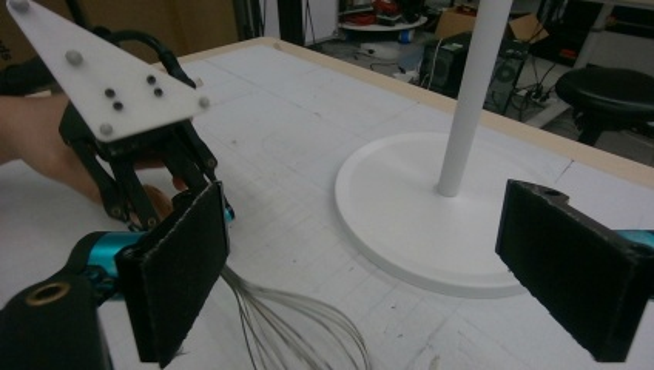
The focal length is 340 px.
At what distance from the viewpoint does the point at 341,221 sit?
290 millimetres

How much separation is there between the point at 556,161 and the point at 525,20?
8.155 ft

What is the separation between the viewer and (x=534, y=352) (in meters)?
0.20

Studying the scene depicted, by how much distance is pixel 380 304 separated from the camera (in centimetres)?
23.1

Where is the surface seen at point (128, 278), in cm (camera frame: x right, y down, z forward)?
(-3.6, 1.7, 6.1)

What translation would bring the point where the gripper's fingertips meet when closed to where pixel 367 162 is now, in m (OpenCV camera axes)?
(0.033, -0.029, 0.230)

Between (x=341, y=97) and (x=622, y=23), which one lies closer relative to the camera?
(x=341, y=97)

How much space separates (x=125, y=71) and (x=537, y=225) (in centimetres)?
20.5

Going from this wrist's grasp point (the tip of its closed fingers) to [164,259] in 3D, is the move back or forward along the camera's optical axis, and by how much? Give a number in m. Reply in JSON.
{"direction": "back", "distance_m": 0.046}

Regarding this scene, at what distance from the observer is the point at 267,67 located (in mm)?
593

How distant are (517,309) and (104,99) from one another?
0.28 meters

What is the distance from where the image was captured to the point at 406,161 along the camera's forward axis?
0.34m

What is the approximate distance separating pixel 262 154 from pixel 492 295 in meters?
0.26

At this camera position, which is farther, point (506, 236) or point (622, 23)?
point (622, 23)

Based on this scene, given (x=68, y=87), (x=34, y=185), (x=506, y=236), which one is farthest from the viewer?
(x=34, y=185)

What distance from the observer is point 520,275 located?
0.09 m

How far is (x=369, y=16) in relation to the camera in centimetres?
287.2

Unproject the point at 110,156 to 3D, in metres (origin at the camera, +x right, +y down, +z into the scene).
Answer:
(-0.138, -0.018, 0.212)

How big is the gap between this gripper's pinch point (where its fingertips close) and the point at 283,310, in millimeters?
147

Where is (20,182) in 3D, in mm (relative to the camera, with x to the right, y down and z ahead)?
(-314, -2, 343)

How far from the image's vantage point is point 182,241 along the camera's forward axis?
7.3 cm

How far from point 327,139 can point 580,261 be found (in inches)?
13.47

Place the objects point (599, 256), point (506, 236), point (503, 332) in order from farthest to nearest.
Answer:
point (503, 332) → point (506, 236) → point (599, 256)

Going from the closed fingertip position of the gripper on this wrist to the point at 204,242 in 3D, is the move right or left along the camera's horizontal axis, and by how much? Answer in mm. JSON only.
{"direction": "left", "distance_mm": 39}

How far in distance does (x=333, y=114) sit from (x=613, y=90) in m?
1.04

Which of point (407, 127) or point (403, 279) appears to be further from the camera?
point (407, 127)

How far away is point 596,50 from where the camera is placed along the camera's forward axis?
161.5 centimetres
